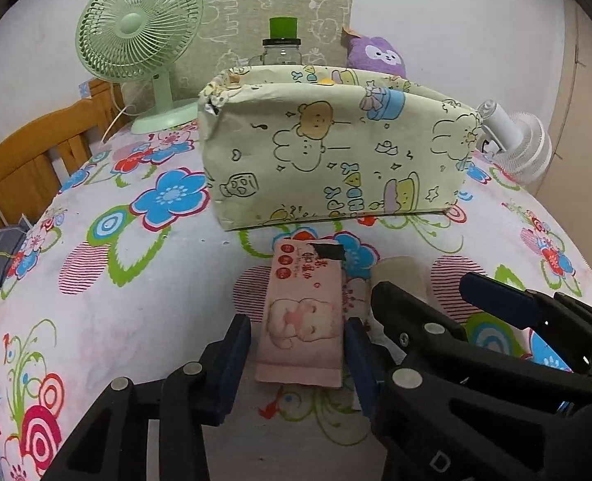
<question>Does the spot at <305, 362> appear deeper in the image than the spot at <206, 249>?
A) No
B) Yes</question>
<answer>A)</answer>
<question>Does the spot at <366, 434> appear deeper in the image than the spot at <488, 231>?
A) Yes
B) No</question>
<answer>B)</answer>
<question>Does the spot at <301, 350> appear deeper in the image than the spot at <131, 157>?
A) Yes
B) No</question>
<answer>B)</answer>
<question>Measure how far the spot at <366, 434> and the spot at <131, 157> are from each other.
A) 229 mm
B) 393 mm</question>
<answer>B)</answer>
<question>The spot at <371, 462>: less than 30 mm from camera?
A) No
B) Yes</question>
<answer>A)</answer>
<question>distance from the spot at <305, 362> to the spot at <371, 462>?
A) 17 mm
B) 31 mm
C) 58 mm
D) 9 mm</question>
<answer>C)</answer>
